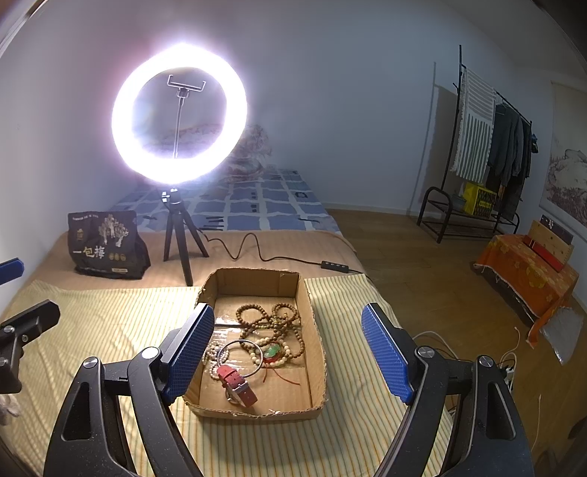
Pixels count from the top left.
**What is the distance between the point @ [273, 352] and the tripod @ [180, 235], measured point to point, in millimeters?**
297

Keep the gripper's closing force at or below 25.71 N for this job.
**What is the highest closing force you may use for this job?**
The highest closing force I may use is 25.71 N.

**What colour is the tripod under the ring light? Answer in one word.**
Black

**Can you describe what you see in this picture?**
I see a room with a lit ring light on a tripod, an open cardboard box holding beads and a few small items on a striped sheet, a dark bag, and a clothes rack in the background.

